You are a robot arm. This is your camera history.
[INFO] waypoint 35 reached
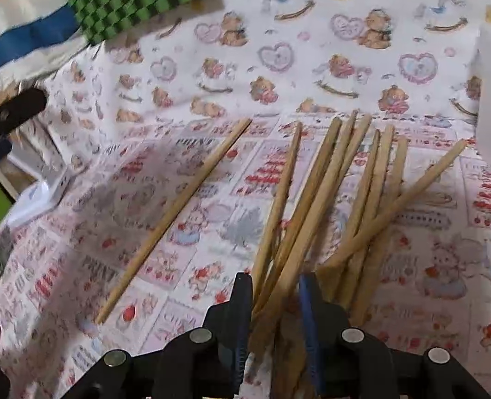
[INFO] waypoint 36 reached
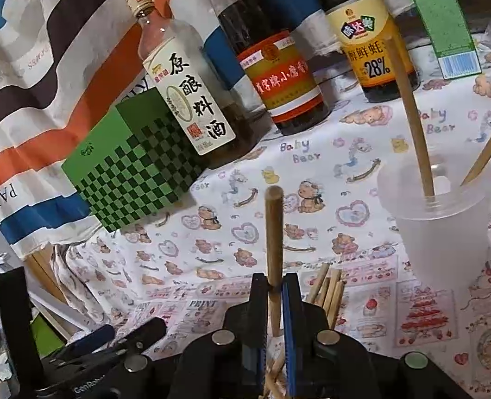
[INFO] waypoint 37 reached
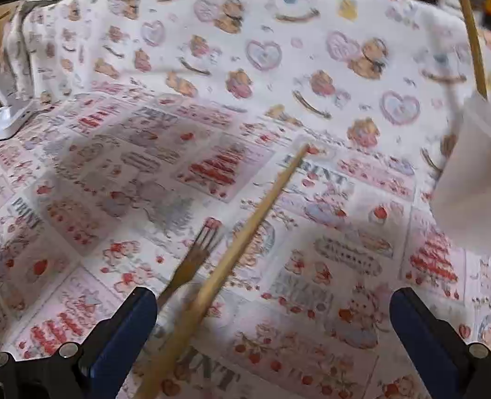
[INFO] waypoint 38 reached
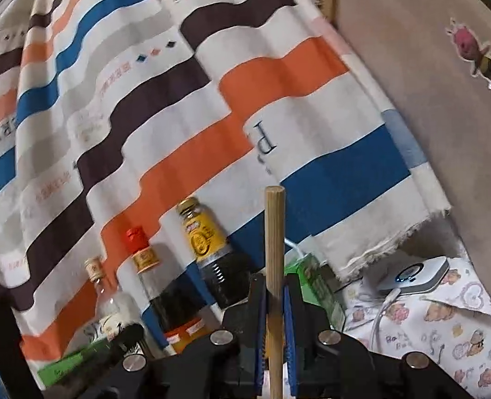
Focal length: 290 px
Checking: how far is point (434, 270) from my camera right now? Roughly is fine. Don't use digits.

Eleven inches

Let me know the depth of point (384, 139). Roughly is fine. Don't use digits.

Eleven inches

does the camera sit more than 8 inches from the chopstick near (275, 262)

No

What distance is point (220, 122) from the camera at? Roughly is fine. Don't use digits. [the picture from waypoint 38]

Sixteen inches

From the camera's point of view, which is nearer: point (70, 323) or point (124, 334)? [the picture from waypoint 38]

Point (124, 334)

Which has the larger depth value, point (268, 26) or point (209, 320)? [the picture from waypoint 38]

Point (209, 320)

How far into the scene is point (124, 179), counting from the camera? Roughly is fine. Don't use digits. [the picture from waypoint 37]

Eight inches

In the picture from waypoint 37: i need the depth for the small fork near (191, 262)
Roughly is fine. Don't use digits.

Six inches

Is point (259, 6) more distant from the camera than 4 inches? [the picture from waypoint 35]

Yes

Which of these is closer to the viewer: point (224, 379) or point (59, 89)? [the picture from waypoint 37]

Point (224, 379)

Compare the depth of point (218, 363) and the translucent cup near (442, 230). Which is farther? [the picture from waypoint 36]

The translucent cup near (442, 230)

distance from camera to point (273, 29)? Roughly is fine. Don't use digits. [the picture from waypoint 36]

Ten inches

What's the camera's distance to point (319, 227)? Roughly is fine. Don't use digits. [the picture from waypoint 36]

Twelve inches

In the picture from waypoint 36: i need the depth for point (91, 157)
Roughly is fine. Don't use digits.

Thirteen inches

